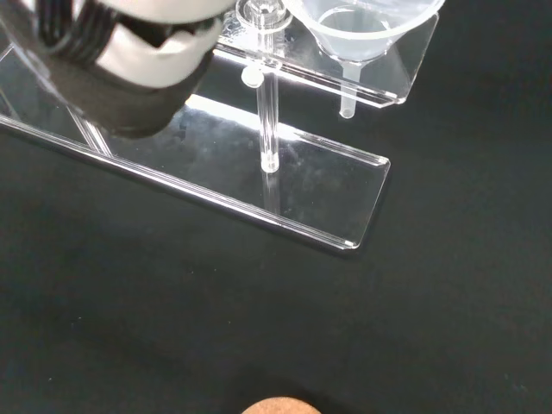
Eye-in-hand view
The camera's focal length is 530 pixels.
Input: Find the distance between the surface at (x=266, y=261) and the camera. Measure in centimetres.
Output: It's 42.8 centimetres away.
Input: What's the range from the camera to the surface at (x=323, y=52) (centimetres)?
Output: 29.8 centimetres or so.
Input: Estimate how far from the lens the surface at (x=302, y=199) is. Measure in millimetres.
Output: Approximately 454 millimetres.
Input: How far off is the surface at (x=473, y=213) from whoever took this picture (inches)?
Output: About 17.6 inches.
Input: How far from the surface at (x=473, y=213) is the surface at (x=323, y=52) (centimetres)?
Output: Close to 22.3 centimetres.
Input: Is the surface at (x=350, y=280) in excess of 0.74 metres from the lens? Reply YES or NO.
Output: NO
